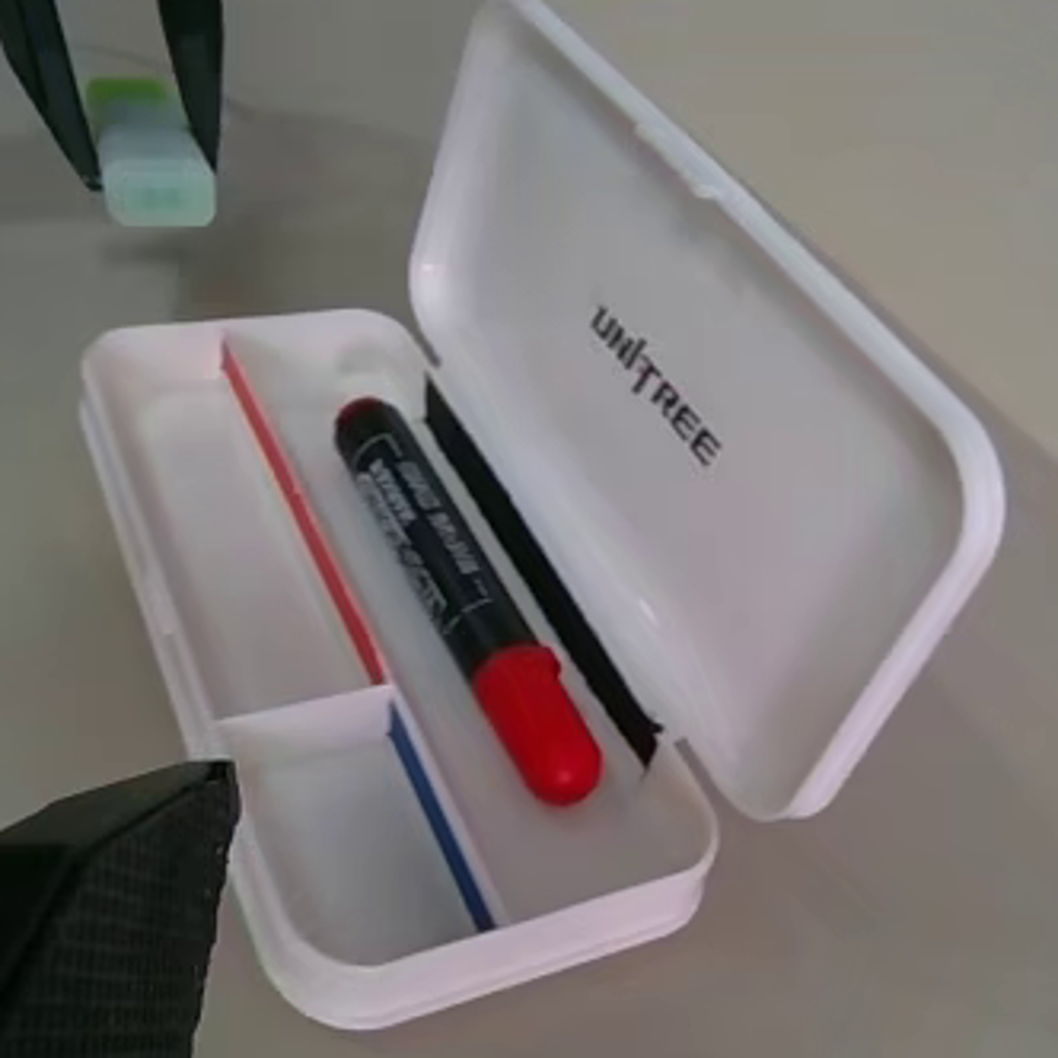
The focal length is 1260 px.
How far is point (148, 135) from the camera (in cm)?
31.7
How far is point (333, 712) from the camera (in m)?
0.243
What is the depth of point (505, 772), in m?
0.253
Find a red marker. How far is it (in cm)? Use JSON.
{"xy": [511, 670], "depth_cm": 25.6}
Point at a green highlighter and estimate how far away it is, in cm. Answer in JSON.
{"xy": [151, 160], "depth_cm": 31.1}
